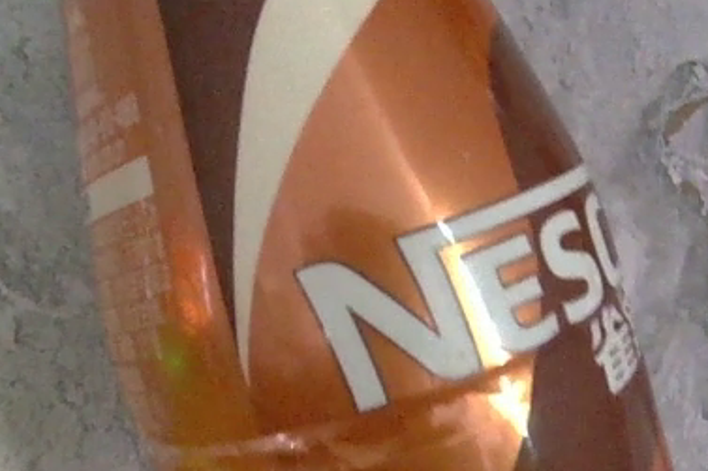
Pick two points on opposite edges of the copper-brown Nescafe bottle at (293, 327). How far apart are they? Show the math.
Real size ≈ 4.8 cm
Endpoints: (121, 372), (610, 245)
Size in the image = √((610 − 121)² + (372 − 245)²) = 505 px
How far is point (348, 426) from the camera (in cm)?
6.1
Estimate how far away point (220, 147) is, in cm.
6.1
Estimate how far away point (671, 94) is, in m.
0.128
